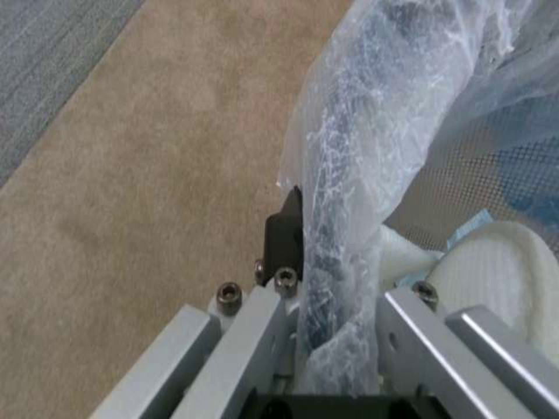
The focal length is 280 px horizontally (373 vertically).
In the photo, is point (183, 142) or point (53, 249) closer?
point (53, 249)

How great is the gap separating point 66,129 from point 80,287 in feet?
0.764

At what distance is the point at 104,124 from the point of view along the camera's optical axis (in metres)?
0.511

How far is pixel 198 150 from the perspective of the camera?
1.701 ft

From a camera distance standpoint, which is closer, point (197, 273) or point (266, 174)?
point (197, 273)

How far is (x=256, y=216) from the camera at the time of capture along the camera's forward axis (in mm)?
482

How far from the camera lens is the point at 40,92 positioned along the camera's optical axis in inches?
20.52

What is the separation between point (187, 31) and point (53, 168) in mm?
354

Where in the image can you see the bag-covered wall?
(355,175)

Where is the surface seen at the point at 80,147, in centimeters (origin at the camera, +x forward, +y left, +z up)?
(48.5, 34.0, 8.2)

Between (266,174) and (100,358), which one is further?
(266,174)

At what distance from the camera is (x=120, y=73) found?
56.6cm

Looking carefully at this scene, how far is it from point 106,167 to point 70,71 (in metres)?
0.206

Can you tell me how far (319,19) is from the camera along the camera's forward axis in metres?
0.745

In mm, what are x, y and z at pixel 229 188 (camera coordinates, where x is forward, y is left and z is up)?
(497, 85, 29)

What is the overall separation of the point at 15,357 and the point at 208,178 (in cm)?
31.1

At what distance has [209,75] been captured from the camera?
1.968 ft

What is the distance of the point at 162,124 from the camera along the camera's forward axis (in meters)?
0.529
